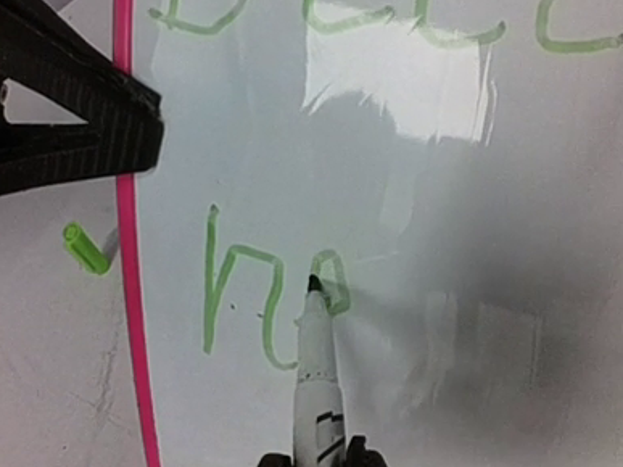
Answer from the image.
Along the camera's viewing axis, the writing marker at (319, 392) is 105 mm out.
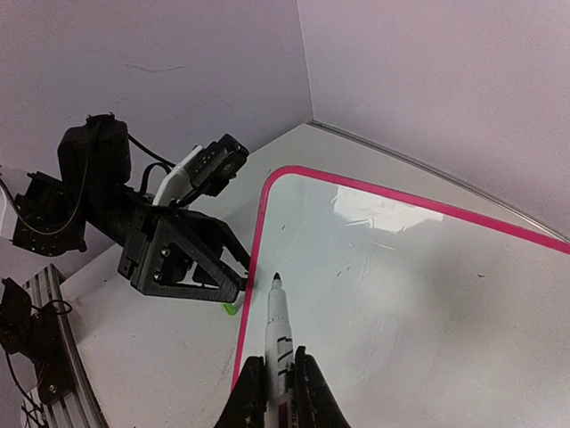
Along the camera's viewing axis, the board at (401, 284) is 185 mm out.
